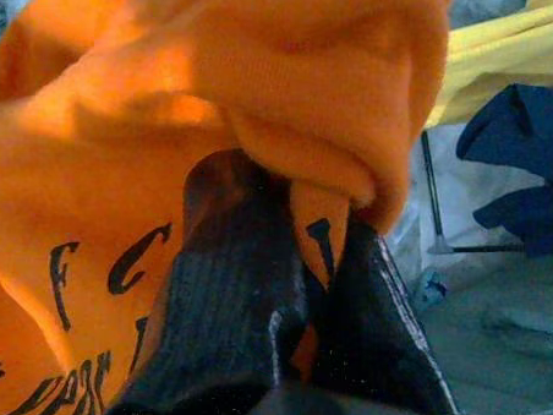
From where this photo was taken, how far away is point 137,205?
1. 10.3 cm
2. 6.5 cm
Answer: 1
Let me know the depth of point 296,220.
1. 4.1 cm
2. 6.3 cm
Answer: 2
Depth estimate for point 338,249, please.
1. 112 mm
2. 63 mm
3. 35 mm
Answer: 2
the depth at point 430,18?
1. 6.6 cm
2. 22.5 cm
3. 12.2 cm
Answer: 1
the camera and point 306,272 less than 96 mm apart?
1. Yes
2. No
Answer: 1
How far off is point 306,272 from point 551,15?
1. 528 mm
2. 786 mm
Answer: 2
